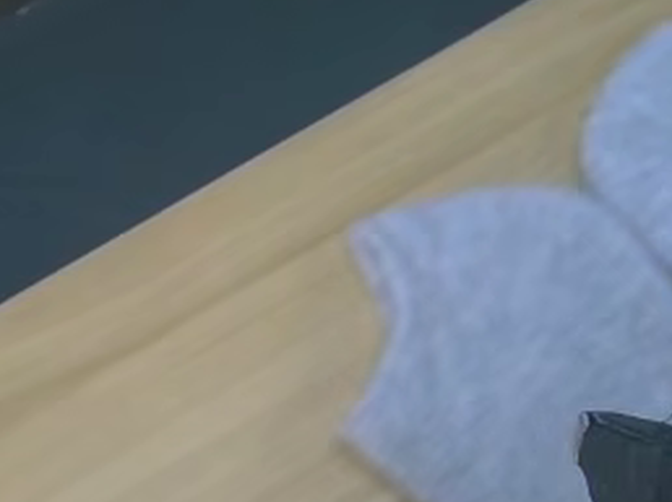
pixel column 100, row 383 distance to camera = 25 centimetres
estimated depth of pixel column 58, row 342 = 26 centimetres
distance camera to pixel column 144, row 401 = 25 centimetres
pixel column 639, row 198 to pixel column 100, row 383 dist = 14 centimetres
